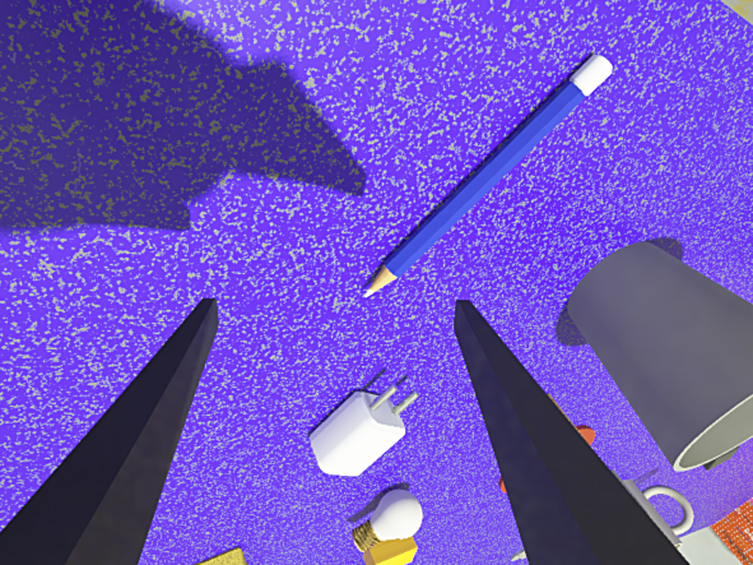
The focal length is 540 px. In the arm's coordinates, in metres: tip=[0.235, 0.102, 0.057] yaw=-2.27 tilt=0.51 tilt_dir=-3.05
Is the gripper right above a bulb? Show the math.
Bulb: at (389, 520)
Where the gripper would land: (272, 188)
Error right in the image ≈ 0.054 m
Error up in the image ≈ -0.275 m
Image right, in the arm's axes = (cos(yaw), sin(yaw)) = (cos(-2.27), sin(-2.27)) = (-0.644, -0.765)
Image up, in the arm's axes = (-sin(yaw), cos(yaw)) = (0.765, -0.644)
Move = error right · image right + error up · image up = 0.054 · (-0.644, -0.765) + (-0.275) · (0.765, -0.644) = (-0.245, 0.136) m
Target = tip + move = (0.235, 0.102) + (-0.245, 0.136) = (-0.010, 0.238) m
Length of the move = √((-0.245)² + 0.136²) = 0.280 m
Lined up (within 0.02 m)? 0.280 ≥ 0.02, so no
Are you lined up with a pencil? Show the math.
Pencil: at (494, 168)
Where the gripper would land: (272, 188)
Error right in the image ≈ 0.082 m
Error up in the image ≈ -0.008 m (measured in the arm's xy plane; from this camera angle, the point appears above the landing spot)
Image right, in the arm's axes = (cos(yaw), sin(yaw)) = (cos(-2.27), sin(-2.27)) = (-0.644, -0.765)
Image up, in the arm's axes = (-sin(yaw), cos(yaw)) = (0.765, -0.644)
Move = error right · image right + error up · image up = 0.082 · (-0.644, -0.765) + (-0.008) · (0.765, -0.644) = (-0.059, -0.058) m
Target = tip + move = (0.235, 0.102) + (-0.059, -0.058) = (0.176, 0.044) m
Length of the move = √((-0.059)² + (-0.058)²) = 0.083 m
Lined up (within 0.02 m)? 0.083 ≥ 0.02, so no
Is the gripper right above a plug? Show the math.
Plug: at (359, 431)
Where the gripper would land: (272, 188)
Error right in the image ≈ 0.026 m
Error up in the image ≈ -0.139 m
Image right, in the arm's axes = (cos(yaw), sin(yaw)) = (cos(-2.27), sin(-2.27)) = (-0.644, -0.765)
Image up, in the arm's axes = (-sin(yaw), cos(yaw)) = (0.765, -0.644)
Move = error right · image right + error up · image up = 0.026 · (-0.644, -0.765) + (-0.139) · (0.765, -0.644) = (-0.123, 0.070) m
Target = tip + move = (0.235, 0.102) + (-0.123, 0.070) = (0.112, 0.172) m
Length of the move = √((-0.123)² + 0.070²) = 0.142 m
Lined up (within 0.02 m)? 0.142 ≥ 0.02, so no
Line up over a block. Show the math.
Block: at (391, 552)
Where the gripper would land: (272, 188)
Error right in the image ≈ 0.065 m
Error up in the image ≈ -0.365 m
Image right, in the arm's axes = (cos(yaw), sin(yaw)) = (cos(-2.27), sin(-2.27)) = (-0.644, -0.765)
Image up, in the arm's axes = (-sin(yaw), cos(yaw)) = (0.765, -0.644)
Move = error right · image right + error up · image up = 0.065 · (-0.644, -0.765) + (-0.365) · (0.765, -0.644) = (-0.321, 0.185) m
Target = tip + move = (0.235, 0.102) + (-0.321, 0.185) = (-0.086, 0.287) m
Length of the move = √((-0.321)² + 0.185²) = 0.370 m
Lined up already (within 0.02 m)? 0.370 ≥ 0.02, so no
